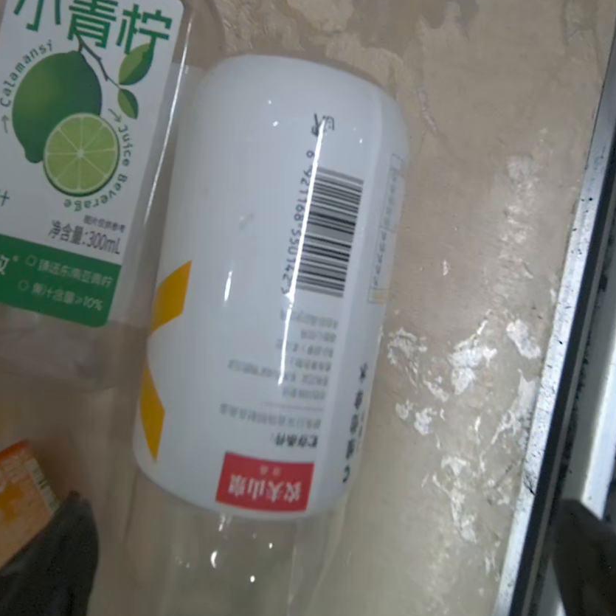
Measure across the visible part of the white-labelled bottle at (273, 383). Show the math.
True span: about 5.5 cm
Endpoints: (144, 363), (368, 399)
Span in the image = sqrt((368 - 144)^2 + (399 - 363)^2) = 227 px
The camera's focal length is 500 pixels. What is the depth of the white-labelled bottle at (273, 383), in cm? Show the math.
Depth = focal length * true span / span in the image = 500 * 5.5 / 227 = 12.1 cm
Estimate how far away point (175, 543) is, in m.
0.175
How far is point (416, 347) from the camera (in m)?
0.178
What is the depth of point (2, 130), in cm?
14.5
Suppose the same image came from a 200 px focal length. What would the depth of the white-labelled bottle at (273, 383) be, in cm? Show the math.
Depth = focal length * true span / span in the image = 200 * 5.5 / 227 = 4.8 cm
